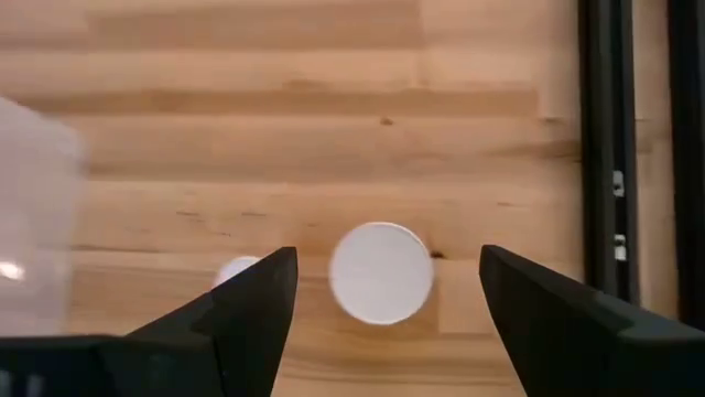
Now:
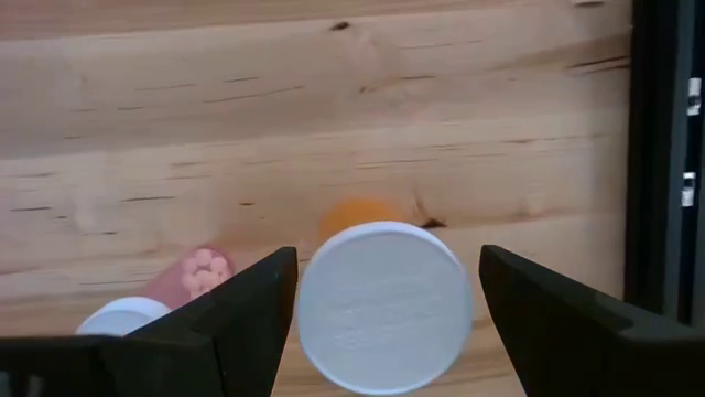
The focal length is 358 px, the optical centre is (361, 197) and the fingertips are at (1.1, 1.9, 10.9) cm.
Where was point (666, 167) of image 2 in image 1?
[602, 229]
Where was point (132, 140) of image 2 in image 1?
[247, 177]
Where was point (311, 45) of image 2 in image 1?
[367, 132]
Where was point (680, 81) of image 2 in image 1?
[607, 172]
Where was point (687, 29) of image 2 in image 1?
[610, 141]
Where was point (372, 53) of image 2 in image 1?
[405, 140]
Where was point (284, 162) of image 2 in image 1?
[340, 201]
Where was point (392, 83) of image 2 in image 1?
[417, 159]
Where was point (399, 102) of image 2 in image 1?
[420, 171]
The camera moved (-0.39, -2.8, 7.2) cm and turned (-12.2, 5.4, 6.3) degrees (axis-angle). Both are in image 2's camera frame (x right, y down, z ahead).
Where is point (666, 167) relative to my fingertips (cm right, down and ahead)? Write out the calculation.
In image 1: (602, 229)
Lens distortion: small
Corrected for the turn = (602, 229) rotated by (12.2, -5.4, -6.3) degrees = (556, 129)
Shift in x = 556 - 666 = -110 px
Pixels from centre = 556 - 361 = 195 px
Depth = (focal length * move right - pixels from centre * move ahead) / shift = (358 * (-0.39) - 195 * 7.2) / (-110) = (-139.62 - 1404) / (-110) = -1543.62 / (-110) = 14.0 cm
Right of the camera ~ 12.1 cm
Down from the camera ~ -1.2 cm
From the fingertips = (right, down, depth) - fingertips = (12.1, -1.2, 14.0) - (1.1, 1.9, 10.9) = (11.0, -3.1, 3.1) cm
If I closed now, would that point be between the fingertips? no
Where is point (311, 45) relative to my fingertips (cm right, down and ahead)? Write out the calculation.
In image 1: (367, 132)
Lens distortion: small
Corrected for the turn = (367, 132) rotated by (12.2, -5.4, -6.3) degrees = (320, 50)
Shift in x = 320 - 311 = 9 px, too small to triangulate
Estimated depth ~ 14.3 cm
Right of the camera = (x - centre x) * depth / focal length = (311 - 361) * 14.3 / 358 = -2.0 cm
Down from the camera = (y - centre y) * depth / focal length = (45 - 197) * 14.3 / 358 = -6.1 cm
From the fingertips = (right, down, depth) - fingertips = (-2.0, -6.1, 14.3) - (1.1, 1.9, 10.9) = (-3.1, -8.0, 3.4) cm
If I closed now, would that point be between the fingertips? no
